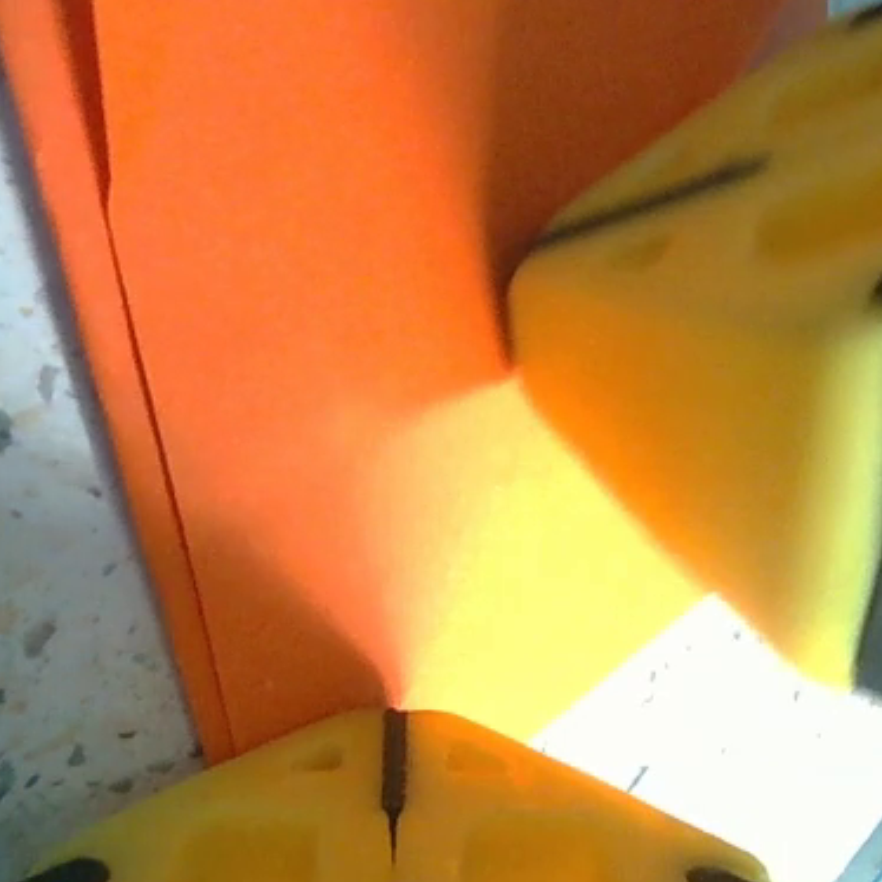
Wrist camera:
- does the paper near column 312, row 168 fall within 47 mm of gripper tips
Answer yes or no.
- No.
